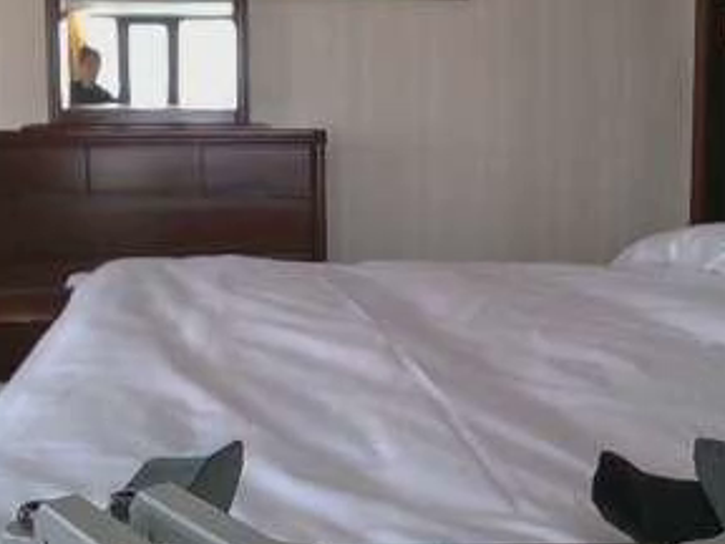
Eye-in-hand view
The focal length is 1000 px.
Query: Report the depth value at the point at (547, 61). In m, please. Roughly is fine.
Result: 3.89 meters.
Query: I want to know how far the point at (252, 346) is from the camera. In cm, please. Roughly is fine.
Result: 111 centimeters.
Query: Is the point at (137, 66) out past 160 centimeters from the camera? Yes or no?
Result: Yes.
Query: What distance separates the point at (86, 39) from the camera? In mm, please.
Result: 3568 millimeters.
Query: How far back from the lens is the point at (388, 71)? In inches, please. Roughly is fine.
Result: 150 inches.
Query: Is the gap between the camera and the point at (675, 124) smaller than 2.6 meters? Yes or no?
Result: No.
